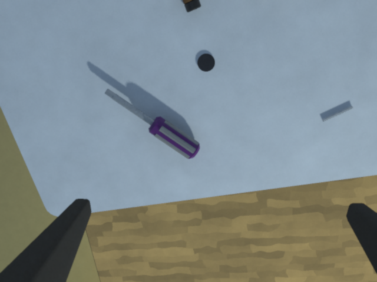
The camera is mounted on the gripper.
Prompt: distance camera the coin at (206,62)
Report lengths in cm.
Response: 32.8 cm

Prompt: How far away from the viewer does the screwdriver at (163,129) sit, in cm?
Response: 33.7 cm

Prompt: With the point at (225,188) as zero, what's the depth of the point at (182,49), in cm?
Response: -6.5 cm

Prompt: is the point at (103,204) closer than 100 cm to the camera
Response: yes

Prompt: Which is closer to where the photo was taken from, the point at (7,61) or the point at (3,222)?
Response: the point at (7,61)

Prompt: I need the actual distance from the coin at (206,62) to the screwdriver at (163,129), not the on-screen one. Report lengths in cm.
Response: 8.7 cm

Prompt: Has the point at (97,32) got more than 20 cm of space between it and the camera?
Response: yes

